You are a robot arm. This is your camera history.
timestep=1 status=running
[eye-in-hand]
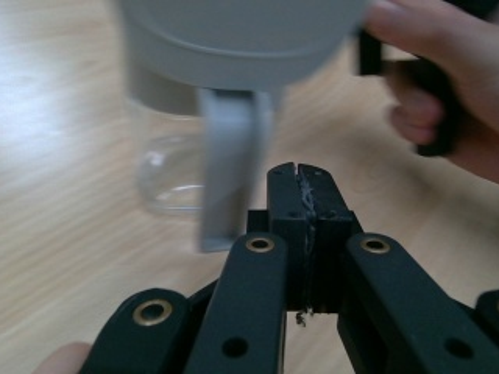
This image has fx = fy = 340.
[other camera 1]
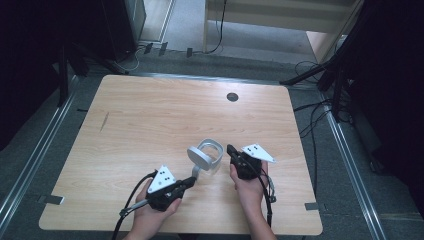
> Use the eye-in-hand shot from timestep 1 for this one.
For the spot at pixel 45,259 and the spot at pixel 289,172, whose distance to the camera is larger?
The spot at pixel 45,259, I'd say.
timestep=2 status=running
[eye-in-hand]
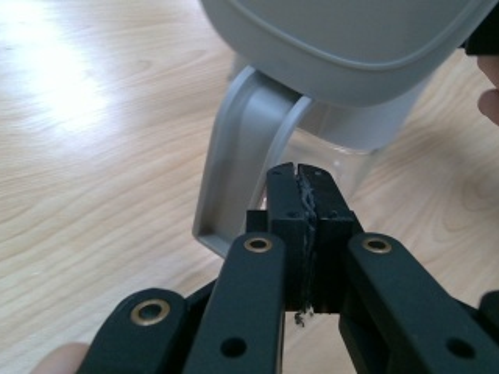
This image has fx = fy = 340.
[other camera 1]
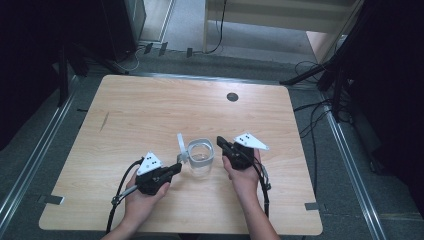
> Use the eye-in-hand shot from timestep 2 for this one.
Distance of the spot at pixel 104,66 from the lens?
24.2 centimetres, roughly.
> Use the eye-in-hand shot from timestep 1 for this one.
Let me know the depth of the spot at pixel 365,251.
7.1 centimetres, roughly.
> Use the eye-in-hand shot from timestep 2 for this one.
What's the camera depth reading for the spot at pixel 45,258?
I'd say 14.5 centimetres.
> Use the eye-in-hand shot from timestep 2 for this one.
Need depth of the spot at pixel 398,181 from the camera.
Close to 22.2 centimetres.
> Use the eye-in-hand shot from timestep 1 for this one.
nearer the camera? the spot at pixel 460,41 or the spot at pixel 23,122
the spot at pixel 460,41
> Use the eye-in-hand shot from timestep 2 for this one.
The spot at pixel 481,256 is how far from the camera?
19.3 centimetres or so.
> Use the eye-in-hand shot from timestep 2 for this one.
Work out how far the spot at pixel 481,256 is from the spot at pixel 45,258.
Estimated: 22.8 centimetres.
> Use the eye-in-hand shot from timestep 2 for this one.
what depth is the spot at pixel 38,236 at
It's roughly 15.1 centimetres from the lens.
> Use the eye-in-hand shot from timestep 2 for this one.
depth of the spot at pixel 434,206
Approximately 21.3 centimetres.
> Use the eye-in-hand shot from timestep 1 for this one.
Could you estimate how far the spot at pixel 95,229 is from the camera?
17.5 centimetres.
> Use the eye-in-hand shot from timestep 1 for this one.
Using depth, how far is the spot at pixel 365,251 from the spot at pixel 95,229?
About 14.6 centimetres apart.
